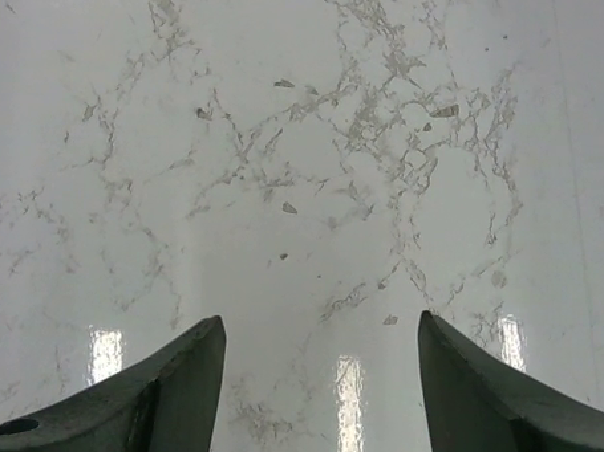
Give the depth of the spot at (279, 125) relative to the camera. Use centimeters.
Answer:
37.1
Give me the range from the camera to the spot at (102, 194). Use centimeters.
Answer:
33.5
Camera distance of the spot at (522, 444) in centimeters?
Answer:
6.8
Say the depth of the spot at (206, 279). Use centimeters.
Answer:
33.7
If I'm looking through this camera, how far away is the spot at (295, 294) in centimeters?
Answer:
34.7
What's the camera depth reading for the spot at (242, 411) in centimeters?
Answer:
32.3
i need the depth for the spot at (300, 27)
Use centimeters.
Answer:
39.2
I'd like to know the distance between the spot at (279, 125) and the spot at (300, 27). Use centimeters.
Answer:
8.0
